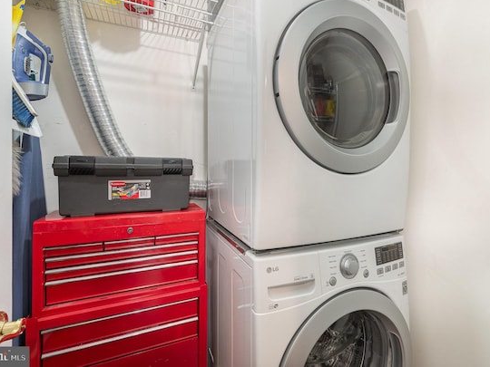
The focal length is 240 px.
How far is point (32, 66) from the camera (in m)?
0.893
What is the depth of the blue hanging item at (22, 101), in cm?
73.5
